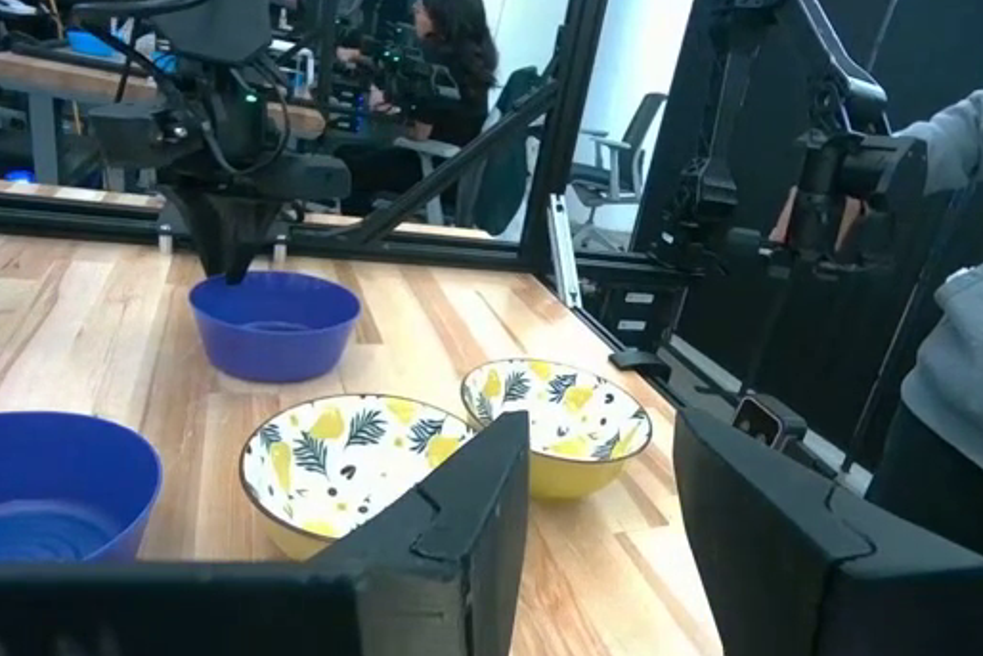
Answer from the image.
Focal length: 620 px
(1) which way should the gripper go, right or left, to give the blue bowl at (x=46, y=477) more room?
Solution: right
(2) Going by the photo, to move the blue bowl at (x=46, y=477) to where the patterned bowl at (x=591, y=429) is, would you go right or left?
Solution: right
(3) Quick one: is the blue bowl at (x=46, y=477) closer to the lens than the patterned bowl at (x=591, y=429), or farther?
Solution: closer
